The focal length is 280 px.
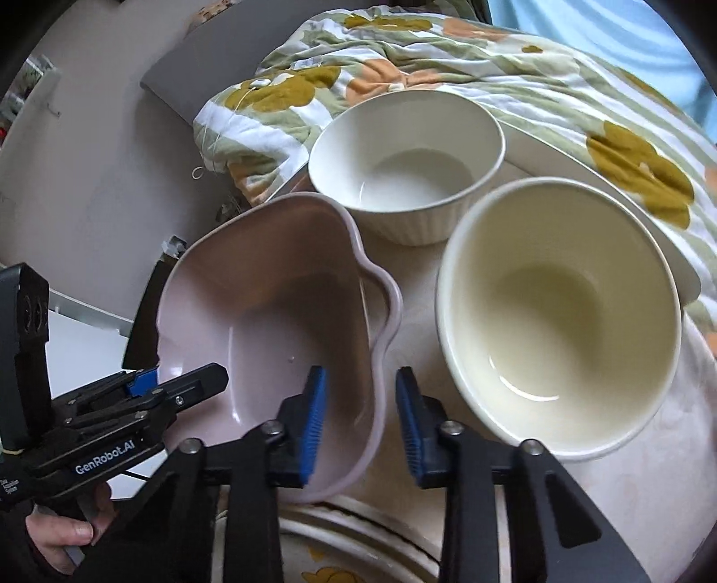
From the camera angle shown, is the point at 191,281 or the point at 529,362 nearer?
the point at 529,362

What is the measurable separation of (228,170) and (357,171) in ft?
1.72

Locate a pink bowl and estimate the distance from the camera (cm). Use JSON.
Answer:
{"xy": [268, 314], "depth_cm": 18.5}

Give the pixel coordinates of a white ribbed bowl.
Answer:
(403, 148)

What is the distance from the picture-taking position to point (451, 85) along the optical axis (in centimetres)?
45.2

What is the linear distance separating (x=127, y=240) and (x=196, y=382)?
1065 mm

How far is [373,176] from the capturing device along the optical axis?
0.19 metres

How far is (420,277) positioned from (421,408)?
9.1 centimetres

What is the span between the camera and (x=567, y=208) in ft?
0.30

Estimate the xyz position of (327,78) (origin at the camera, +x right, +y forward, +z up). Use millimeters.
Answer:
(-75, 494, 548)

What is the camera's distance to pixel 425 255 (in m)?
0.16

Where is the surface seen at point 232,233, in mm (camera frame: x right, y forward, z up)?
(-79, 155, 45)

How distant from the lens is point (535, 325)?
0.13 m

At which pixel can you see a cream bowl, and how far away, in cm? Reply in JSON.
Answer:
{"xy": [555, 314], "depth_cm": 12.2}

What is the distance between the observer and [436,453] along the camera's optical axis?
6.8 centimetres

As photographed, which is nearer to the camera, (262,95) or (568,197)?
(568,197)

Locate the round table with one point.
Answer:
(628, 515)

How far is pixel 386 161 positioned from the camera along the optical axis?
18.9 cm

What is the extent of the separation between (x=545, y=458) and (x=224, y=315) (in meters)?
0.20

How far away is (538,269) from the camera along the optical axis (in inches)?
4.73

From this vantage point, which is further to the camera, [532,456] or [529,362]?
[529,362]
